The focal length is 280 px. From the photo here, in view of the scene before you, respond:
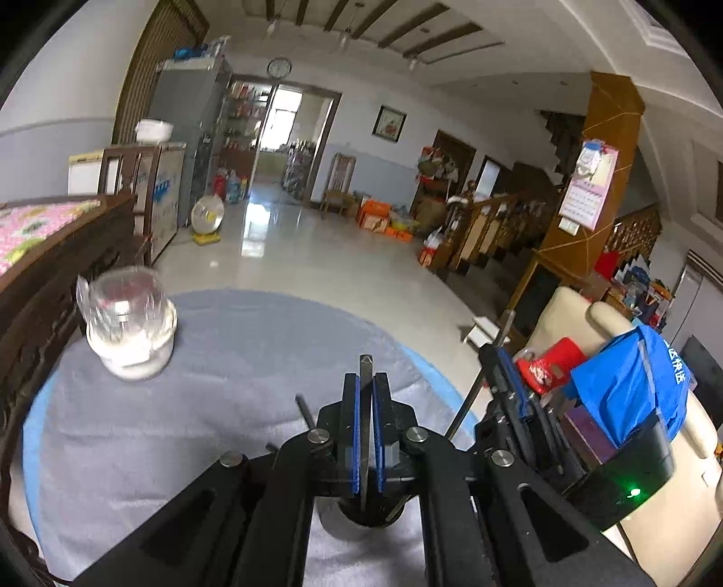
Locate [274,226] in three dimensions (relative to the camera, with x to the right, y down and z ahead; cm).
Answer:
(-101.8, -98.4, 307.8)

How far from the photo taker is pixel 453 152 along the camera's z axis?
425.3 centimetres

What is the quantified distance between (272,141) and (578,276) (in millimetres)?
4491

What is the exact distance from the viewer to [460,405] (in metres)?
0.538

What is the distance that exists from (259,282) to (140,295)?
1.675 metres

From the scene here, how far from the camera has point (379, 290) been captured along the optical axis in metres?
2.392

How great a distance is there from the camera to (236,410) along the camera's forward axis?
394 millimetres

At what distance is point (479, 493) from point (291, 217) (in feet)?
12.617

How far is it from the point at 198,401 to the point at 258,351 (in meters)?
0.171

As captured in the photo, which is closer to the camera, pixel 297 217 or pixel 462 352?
pixel 462 352

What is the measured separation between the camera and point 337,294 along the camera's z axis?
6.898 feet

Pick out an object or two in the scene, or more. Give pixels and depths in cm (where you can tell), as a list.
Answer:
- dark round holder (367, 517)
- cream chair (583, 312): 129.3 cm
- carved dark wooden bench (68, 253)
- upturned clear glass jar (131, 325)
- slim stick (469, 401)
- thin grey utensil (365, 364): 12.9 cm

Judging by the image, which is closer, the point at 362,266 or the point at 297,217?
the point at 362,266

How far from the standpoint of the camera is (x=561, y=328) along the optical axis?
4.732ft

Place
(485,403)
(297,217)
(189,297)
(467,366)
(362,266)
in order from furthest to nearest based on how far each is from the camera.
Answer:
(297,217)
(362,266)
(467,366)
(485,403)
(189,297)

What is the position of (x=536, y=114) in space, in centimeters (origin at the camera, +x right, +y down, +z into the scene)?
(295.1, -326.2, 305.5)

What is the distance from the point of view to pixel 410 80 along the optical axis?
10.964ft

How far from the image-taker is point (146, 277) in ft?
1.144
